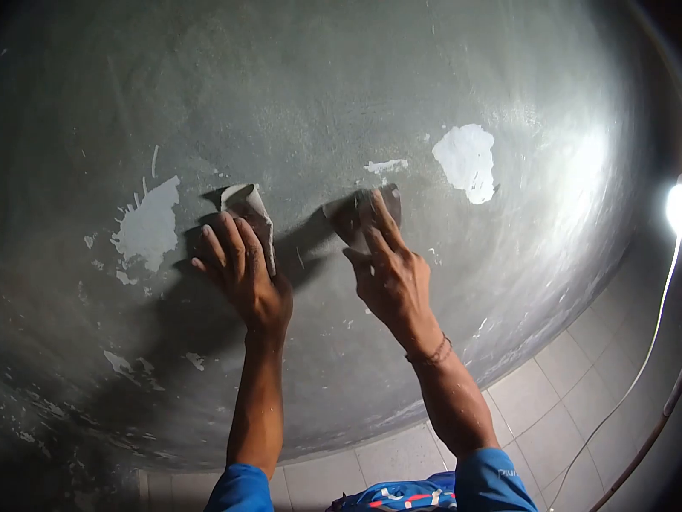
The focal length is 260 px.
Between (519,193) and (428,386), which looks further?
(519,193)

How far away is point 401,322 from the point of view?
26.6cm

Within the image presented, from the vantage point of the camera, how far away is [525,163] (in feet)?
1.170

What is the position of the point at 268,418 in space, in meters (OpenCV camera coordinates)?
(-0.090, 0.211, 0.285)

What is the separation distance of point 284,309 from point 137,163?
0.237m

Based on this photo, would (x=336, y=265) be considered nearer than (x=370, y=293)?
No

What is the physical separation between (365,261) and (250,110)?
0.201 metres

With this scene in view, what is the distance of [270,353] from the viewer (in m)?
0.297

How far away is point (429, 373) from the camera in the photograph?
262mm

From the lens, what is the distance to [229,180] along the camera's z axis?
0.249 metres

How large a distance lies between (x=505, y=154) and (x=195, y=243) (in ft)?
1.506

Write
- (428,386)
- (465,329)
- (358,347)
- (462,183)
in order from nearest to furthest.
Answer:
(428,386) → (462,183) → (358,347) → (465,329)

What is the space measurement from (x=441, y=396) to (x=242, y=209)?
314mm

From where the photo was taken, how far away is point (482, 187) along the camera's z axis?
357mm

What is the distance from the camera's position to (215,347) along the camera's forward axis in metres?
0.390

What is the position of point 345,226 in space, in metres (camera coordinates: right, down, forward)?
(0.006, -0.033, 0.298)

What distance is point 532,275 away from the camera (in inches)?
23.52

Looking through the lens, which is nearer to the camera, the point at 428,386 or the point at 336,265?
the point at 428,386

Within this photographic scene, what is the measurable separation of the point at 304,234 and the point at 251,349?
16.1 cm

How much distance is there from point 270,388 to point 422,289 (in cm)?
22.2

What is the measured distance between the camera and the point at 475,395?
10.57 inches

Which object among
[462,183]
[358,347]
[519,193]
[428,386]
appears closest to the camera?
[428,386]

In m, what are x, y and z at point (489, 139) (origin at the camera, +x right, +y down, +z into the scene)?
(0.219, -0.169, 0.312)
